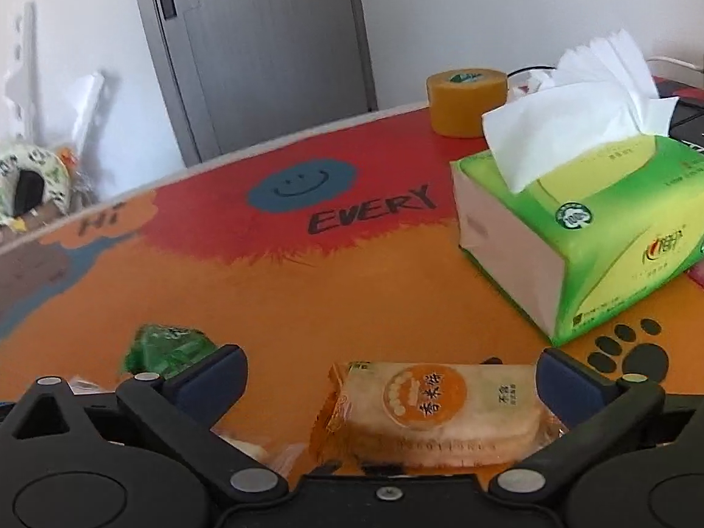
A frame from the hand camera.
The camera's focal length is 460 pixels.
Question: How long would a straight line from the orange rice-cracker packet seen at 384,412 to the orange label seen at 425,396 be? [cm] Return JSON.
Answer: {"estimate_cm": 1.6}

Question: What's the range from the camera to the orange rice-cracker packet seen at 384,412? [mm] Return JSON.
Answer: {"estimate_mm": 157}

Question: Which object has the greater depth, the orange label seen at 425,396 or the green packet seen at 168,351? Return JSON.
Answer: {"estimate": "green packet"}

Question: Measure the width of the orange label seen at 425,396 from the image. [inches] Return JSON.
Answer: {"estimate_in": 1.2}

